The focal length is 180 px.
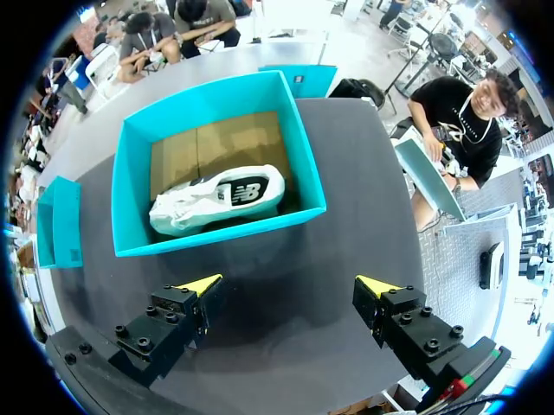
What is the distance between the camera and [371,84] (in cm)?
100.5

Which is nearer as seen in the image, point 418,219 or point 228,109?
point 228,109

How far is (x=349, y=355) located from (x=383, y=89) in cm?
234.0

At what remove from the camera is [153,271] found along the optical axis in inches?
13.14

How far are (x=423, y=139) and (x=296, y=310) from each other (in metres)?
0.92

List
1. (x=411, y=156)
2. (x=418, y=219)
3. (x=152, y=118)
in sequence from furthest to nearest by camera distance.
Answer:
(x=418, y=219) → (x=411, y=156) → (x=152, y=118)

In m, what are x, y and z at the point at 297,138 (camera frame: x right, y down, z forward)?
(0.013, -0.128, 0.297)

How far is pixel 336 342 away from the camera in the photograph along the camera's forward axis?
355mm

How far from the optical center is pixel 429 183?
21.54 inches

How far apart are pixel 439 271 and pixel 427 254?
0.29m

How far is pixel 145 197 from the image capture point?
0.33m

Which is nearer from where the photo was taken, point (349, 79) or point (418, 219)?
point (418, 219)

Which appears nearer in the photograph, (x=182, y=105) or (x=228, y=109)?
(x=182, y=105)

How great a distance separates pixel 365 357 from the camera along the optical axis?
1.158 feet

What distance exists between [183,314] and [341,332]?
0.42 metres

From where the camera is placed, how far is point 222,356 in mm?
321

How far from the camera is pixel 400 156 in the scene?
0.60 metres

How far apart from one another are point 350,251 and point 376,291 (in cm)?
32.9

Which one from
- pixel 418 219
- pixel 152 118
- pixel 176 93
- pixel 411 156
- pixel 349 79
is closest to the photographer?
pixel 176 93

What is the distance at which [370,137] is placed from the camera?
1.468 ft

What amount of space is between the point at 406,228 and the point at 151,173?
26.84 inches

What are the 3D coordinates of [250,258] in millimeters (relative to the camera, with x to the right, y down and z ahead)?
(-82, 97, 367)

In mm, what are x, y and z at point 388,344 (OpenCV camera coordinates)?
(44, 59, 56)
